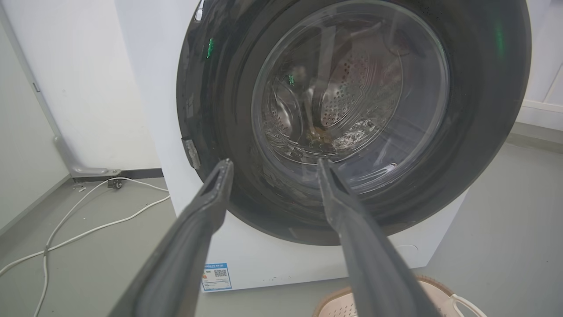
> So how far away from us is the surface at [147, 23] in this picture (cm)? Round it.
27
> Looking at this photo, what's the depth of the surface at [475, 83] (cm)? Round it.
30
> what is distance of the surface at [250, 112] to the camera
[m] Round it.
0.33
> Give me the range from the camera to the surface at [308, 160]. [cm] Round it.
44
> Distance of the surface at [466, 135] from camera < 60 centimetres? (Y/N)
Y
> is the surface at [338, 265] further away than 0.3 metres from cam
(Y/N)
Y
